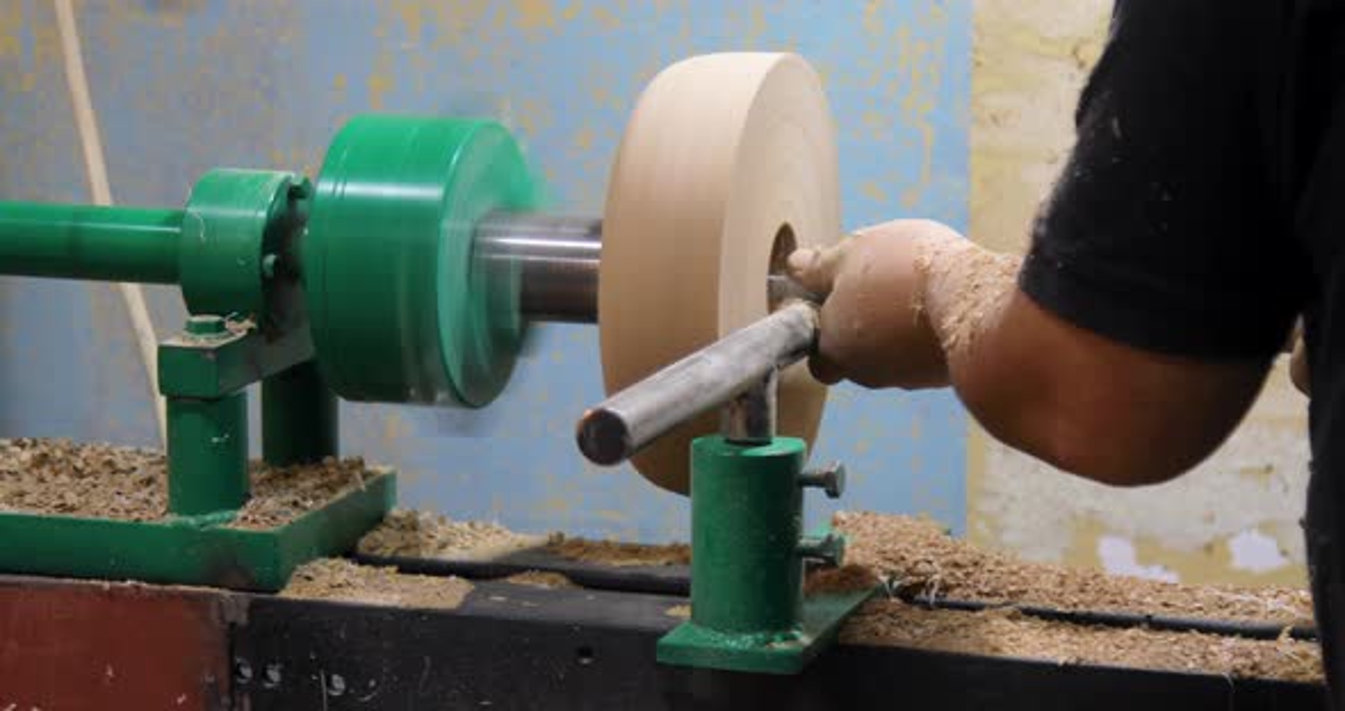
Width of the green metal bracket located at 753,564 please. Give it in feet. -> roughly 0.4 ft
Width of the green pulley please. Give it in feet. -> roughly 0.9 ft
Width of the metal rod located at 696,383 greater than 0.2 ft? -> no
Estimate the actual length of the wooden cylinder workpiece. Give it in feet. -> roughly 1.3 ft
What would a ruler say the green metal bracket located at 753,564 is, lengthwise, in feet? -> roughly 0.6 ft
